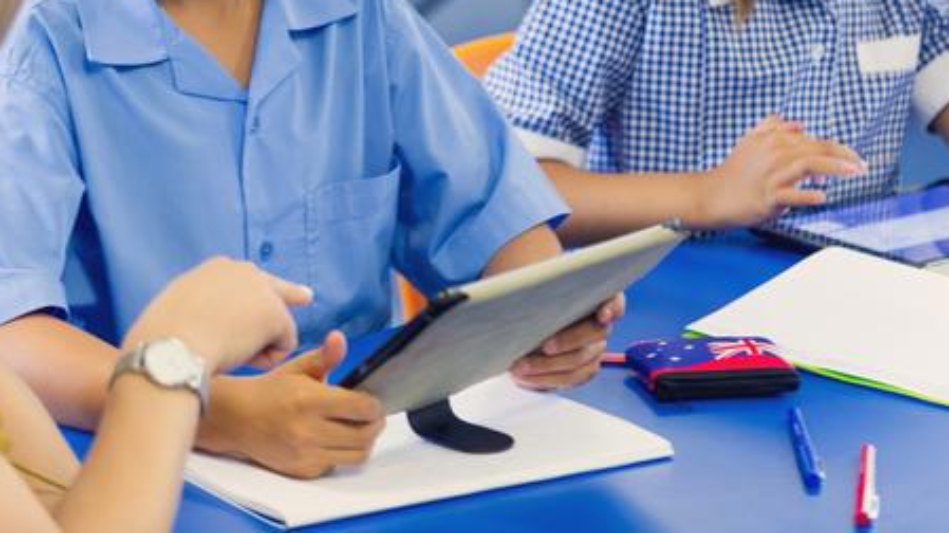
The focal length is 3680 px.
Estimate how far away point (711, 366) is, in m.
2.83
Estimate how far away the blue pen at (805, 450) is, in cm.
271.1
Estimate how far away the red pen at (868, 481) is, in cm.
265.4
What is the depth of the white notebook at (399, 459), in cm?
267.4
